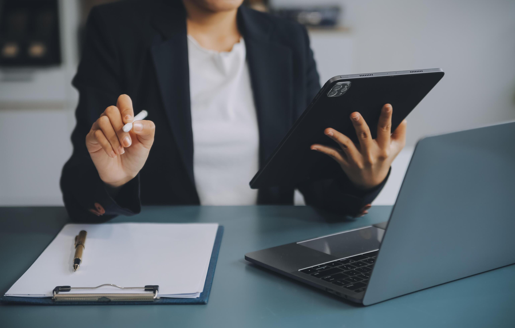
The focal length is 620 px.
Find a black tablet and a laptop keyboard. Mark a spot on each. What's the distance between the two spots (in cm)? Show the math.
Black tablet: at (336, 118), depth: about 84.0 cm
Laptop keyboard: at (346, 271), depth: about 72.8 cm
Difference in the image plane: about 18.7 cm
Depth difference = 84.0 - 72.8 = 11.2 cm
Distance = sqrt(difference in the image plane^2 + depth difference^2) = sqrt(18.7^2 + 11.2^2) = 21.8 cm
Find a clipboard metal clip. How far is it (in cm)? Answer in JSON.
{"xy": [105, 296], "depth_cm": 68.0}
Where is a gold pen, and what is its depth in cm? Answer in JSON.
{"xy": [79, 249], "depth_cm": 78.4}
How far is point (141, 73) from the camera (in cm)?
119.4
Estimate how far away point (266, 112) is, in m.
1.239
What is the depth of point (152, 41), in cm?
119.4
